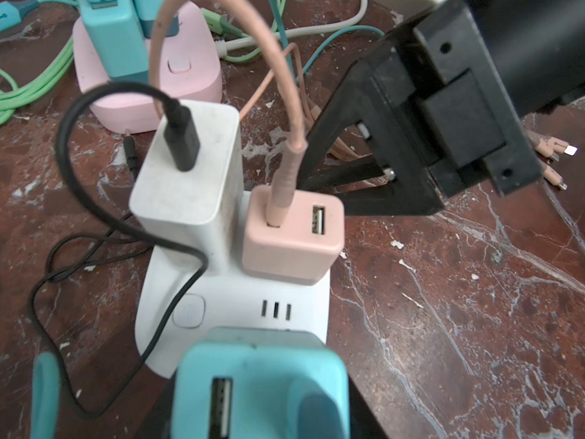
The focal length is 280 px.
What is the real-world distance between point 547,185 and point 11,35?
46.0 centimetres

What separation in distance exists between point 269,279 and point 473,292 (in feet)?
0.477

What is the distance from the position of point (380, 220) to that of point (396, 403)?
0.107 meters

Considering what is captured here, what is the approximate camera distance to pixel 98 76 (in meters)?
0.174

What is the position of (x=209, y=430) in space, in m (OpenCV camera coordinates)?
(-0.019, 0.043, 0.060)

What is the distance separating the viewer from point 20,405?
13.2 cm

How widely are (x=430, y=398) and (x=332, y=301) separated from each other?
74 mm

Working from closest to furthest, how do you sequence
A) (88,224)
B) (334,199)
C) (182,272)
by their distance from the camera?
(334,199) → (182,272) → (88,224)

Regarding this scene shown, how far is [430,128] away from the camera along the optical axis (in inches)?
4.60

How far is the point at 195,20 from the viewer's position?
20.8cm

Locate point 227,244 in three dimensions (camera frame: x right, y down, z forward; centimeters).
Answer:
(-3.0, 1.0, 12.4)

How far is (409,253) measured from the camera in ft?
0.673

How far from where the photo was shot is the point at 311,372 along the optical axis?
0.066 meters

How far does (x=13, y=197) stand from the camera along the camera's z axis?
0.544ft

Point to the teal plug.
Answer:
[257, 401]

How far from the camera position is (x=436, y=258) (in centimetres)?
20.8

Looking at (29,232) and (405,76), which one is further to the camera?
(29,232)

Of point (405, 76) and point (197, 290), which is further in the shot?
point (197, 290)
